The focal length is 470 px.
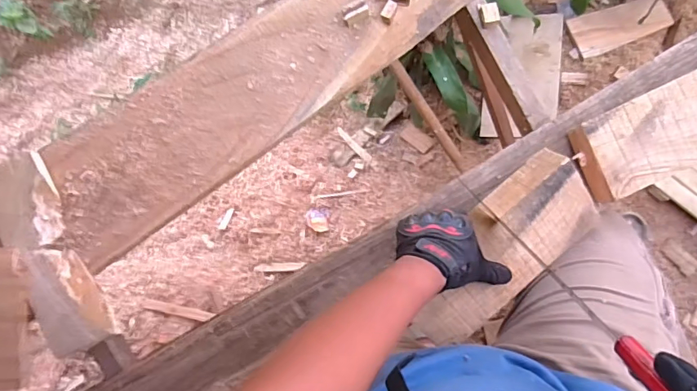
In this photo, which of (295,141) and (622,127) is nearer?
(622,127)

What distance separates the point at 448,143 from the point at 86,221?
930 mm

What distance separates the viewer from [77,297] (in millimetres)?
751

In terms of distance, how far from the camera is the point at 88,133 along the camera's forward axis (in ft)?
2.605

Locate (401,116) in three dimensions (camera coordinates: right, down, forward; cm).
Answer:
(19.1, -27.3, 162.6)

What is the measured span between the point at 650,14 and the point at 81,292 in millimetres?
1584

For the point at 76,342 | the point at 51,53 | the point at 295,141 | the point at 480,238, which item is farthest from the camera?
the point at 51,53

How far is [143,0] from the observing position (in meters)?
2.202

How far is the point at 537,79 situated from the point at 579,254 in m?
0.928

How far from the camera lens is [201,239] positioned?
1563 mm

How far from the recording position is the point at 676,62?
0.663 metres

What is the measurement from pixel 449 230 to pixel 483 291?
116 millimetres

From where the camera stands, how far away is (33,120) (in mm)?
2069

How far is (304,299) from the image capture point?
2.331 ft

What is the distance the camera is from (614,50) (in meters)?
1.345

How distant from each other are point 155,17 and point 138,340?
56.19 inches

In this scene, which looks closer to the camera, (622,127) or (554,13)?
(622,127)

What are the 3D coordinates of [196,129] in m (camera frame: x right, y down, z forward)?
(-0.223, -0.100, 0.759)

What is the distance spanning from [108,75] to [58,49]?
200mm

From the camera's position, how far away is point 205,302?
1.401 meters

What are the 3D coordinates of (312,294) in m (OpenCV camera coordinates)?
(-0.047, 0.147, 0.710)

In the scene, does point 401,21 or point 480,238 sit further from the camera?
point 401,21

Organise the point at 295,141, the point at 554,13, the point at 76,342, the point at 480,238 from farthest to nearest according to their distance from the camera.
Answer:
the point at 295,141
the point at 554,13
the point at 76,342
the point at 480,238
